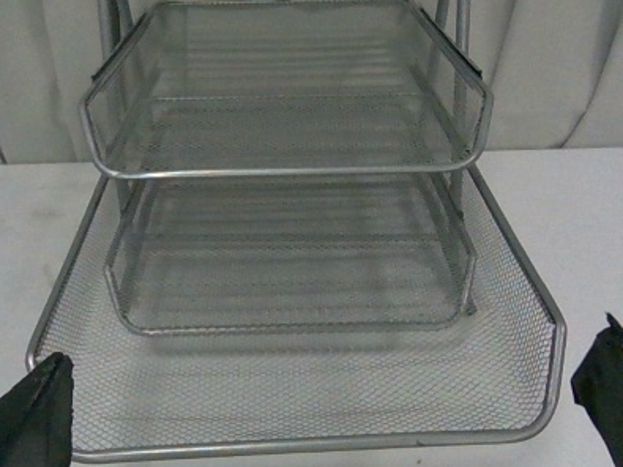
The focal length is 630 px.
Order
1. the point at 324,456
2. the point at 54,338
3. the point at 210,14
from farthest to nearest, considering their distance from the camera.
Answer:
the point at 210,14, the point at 324,456, the point at 54,338

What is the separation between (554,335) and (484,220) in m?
0.110

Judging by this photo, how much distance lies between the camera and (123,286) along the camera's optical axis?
47.3cm

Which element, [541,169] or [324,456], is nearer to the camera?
[324,456]

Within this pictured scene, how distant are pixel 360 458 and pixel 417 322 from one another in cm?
13.6

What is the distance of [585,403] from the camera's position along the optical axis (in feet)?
0.354

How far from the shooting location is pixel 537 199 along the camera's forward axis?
0.673 meters

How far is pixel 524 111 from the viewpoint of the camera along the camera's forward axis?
0.722 m

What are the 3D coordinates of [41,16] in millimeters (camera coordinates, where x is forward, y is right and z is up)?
(612, -276, 223)

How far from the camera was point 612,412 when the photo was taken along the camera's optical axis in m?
0.098

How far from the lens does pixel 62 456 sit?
0.298 ft

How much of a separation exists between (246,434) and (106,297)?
14.8cm

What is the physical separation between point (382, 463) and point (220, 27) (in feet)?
1.470

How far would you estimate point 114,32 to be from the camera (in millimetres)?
577

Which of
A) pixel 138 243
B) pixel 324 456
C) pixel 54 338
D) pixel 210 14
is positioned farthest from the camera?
pixel 210 14

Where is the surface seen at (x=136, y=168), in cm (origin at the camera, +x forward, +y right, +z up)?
(39.6, -11.3, 4.2)

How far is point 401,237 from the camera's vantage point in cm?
60.0

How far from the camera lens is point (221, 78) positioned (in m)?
0.667

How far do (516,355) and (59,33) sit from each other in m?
0.531

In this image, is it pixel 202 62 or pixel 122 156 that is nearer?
pixel 122 156

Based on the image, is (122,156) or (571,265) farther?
(571,265)

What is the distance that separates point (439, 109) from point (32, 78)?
0.432 metres

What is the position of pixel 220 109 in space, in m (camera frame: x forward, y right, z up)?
(0.670, -0.099, 0.134)
